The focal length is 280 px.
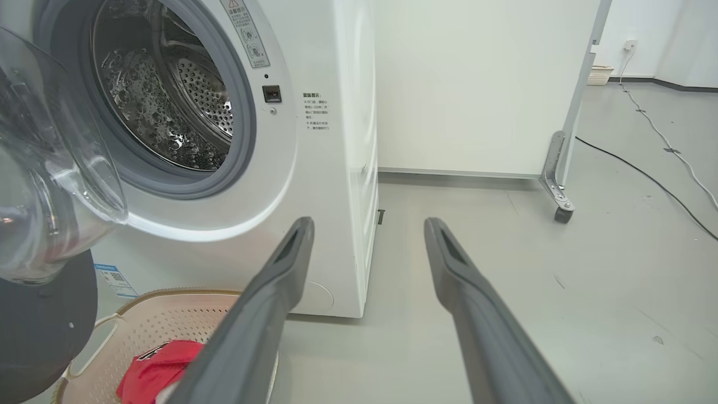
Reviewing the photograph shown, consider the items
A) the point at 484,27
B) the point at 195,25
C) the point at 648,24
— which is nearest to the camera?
the point at 195,25

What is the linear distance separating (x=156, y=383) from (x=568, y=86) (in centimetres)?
111.2

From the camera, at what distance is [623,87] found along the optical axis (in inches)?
85.58

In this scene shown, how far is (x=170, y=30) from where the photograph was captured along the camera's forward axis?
2.055 ft

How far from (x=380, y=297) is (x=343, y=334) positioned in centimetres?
12.2

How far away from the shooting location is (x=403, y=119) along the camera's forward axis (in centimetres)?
91.3

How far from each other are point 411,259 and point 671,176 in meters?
1.12

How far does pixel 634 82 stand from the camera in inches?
91.37

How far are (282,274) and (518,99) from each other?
0.94 meters

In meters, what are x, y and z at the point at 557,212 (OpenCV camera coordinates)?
(0.592, 0.032, 0.835)

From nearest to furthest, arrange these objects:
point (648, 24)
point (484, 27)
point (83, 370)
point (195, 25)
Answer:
point (195, 25) → point (83, 370) → point (484, 27) → point (648, 24)

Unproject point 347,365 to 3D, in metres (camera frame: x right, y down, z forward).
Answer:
(-0.021, 0.298, 0.512)

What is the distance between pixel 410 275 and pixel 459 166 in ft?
1.54

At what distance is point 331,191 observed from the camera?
397 mm

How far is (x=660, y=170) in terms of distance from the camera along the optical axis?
1065 mm

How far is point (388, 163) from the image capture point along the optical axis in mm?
1015

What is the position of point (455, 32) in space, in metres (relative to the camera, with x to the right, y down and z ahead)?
(0.259, -0.455, 0.747)

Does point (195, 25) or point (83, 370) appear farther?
point (83, 370)

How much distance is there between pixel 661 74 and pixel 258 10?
354.0 centimetres

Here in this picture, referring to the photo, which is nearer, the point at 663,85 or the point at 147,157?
the point at 147,157

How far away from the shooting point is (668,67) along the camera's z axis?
7.428 ft

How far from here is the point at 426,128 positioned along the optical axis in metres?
0.92

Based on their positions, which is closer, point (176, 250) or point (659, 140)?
point (176, 250)
